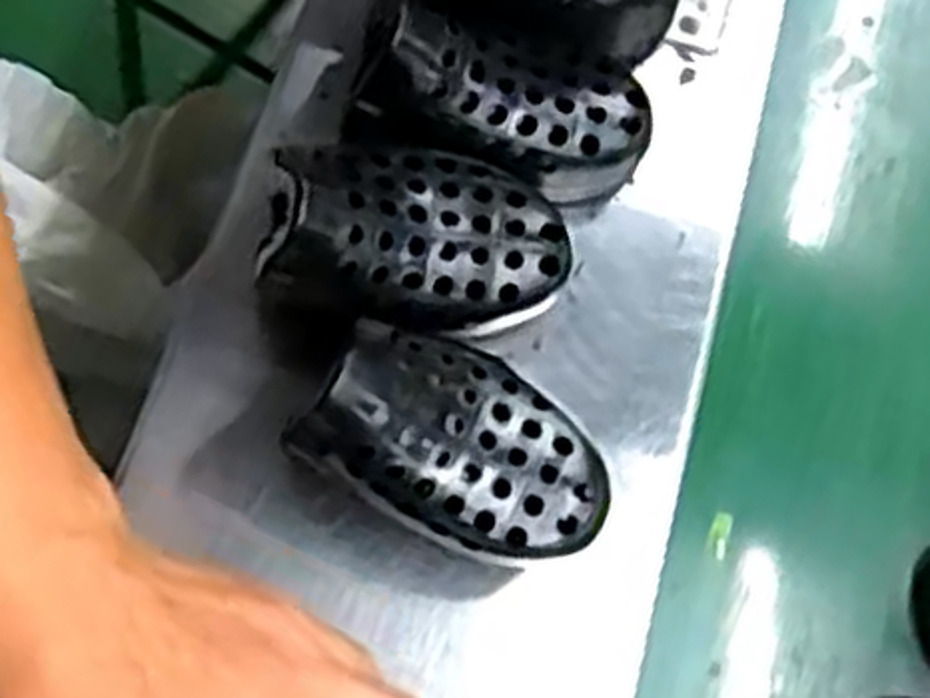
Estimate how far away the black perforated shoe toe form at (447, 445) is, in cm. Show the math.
Opposite edges: (330, 365), (597, 536)
Actual span ≈ 12.2 cm
Span in pixels = √((597 - 330)² + (536 - 365)²) = 317 px
Focal length ≈ 1350 px
Depth = focal length × actual span / span in pixels = 1350 × 12.2 / 317 = 52.0 cm
